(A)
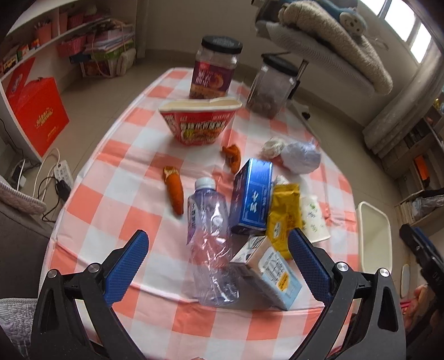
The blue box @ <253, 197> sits 240 millimeters from the camera.
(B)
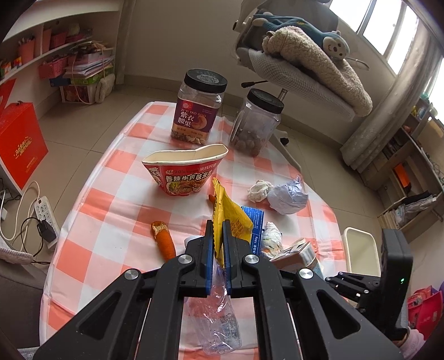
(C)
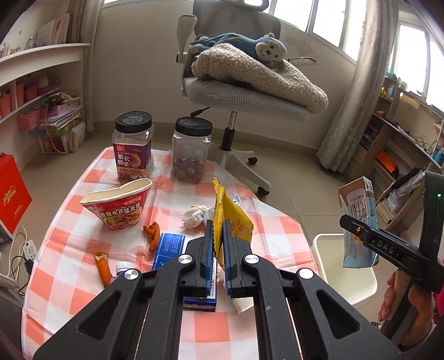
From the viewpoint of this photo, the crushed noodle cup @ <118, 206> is 274 millimeters away.
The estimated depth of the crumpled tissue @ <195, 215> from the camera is 345 millimeters.
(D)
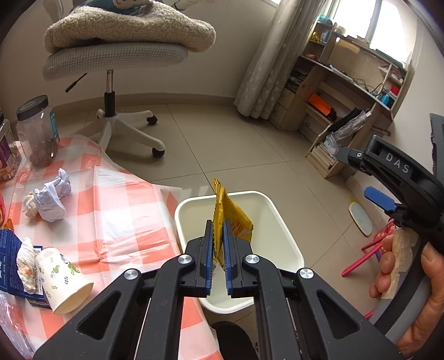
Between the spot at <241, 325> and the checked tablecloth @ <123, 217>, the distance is 458 millimeters.
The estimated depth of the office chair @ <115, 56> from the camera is 288 millimeters.
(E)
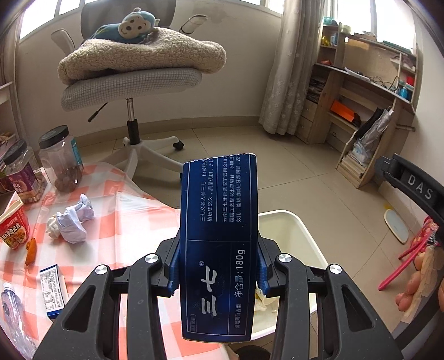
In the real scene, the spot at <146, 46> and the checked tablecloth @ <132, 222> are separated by 479 millimeters, point to point.
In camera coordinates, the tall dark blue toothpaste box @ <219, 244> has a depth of 84 millimeters.
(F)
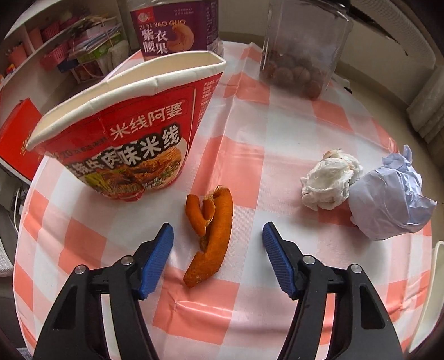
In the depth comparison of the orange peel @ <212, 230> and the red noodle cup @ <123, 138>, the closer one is the red noodle cup.
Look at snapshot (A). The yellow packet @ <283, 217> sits 240 millimeters from the camera.
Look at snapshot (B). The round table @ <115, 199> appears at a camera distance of 270 millimeters.
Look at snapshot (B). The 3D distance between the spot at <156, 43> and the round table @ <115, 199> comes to 1151 millimeters.
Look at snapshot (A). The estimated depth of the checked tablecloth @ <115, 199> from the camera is 243 millimeters.
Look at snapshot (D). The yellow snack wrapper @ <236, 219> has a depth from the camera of 151 millimeters.
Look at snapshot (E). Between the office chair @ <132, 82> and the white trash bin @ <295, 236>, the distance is 557 millimeters.
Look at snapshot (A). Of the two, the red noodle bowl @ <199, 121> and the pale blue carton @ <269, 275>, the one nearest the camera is the pale blue carton.
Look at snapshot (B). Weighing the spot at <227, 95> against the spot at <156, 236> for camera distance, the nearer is the spot at <156, 236>.
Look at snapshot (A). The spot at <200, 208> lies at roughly 231 millimeters from the camera.
